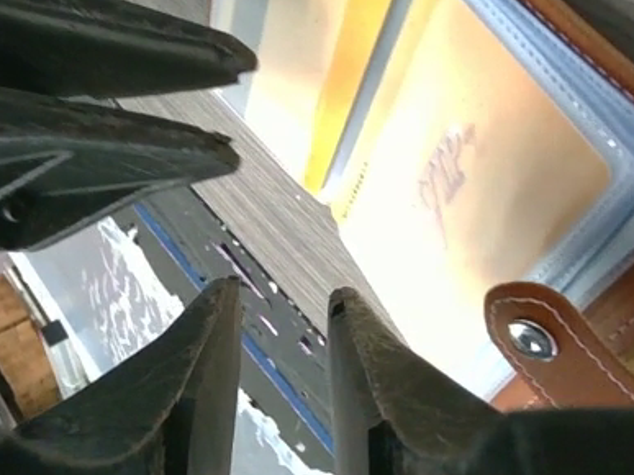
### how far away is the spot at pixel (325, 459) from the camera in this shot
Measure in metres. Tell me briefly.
Looking through the camera, the spot at pixel (325, 459) is about 0.321 m away.

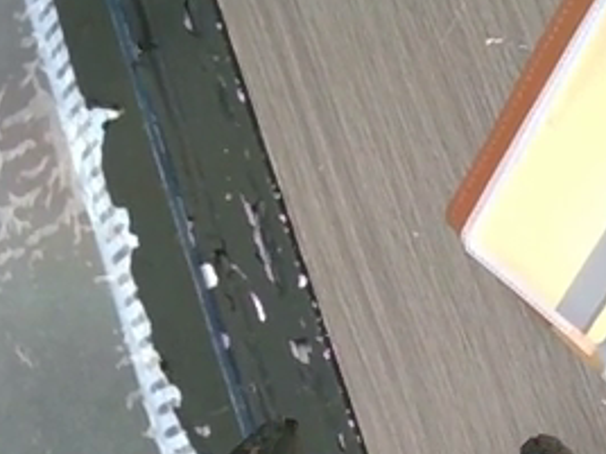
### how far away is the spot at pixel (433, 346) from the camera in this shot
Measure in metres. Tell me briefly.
Looking through the camera, the spot at pixel (433, 346) is about 0.344 m away.

